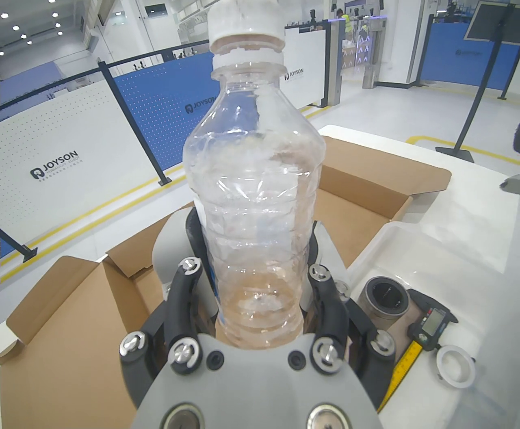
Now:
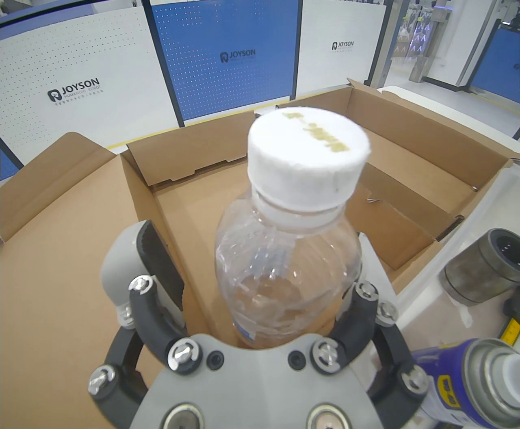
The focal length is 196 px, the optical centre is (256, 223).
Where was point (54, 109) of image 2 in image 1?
[38, 185]
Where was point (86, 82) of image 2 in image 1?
[65, 155]
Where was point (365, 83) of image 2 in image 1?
[322, 104]
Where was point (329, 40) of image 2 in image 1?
hidden
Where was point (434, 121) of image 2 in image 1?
[346, 173]
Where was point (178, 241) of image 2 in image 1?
hidden
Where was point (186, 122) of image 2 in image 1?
[164, 171]
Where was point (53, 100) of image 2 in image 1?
[37, 178]
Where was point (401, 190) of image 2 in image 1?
hidden
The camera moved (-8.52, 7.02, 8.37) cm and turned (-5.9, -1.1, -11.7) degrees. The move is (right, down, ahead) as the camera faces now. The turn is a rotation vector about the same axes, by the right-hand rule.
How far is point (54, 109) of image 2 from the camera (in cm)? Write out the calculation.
In image 1: (38, 185)
Lens distortion: too large to triangulate
Depth ≈ 145.7 cm
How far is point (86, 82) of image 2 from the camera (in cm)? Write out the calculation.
In image 1: (65, 155)
Lens distortion: too large to triangulate
Depth ≈ 145.7 cm
